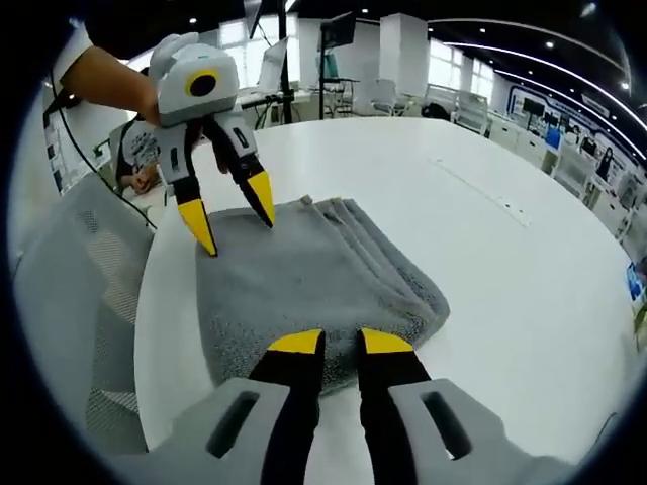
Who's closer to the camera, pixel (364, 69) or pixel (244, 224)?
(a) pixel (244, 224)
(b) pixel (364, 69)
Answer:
a
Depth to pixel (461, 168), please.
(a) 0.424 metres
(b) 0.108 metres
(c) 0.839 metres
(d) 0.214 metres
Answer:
a
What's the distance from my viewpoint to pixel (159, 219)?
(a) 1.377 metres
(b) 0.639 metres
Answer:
b
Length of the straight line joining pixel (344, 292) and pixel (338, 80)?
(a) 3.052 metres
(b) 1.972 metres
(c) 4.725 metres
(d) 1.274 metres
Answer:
b
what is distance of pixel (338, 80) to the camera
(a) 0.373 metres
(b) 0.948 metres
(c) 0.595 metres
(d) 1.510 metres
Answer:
d
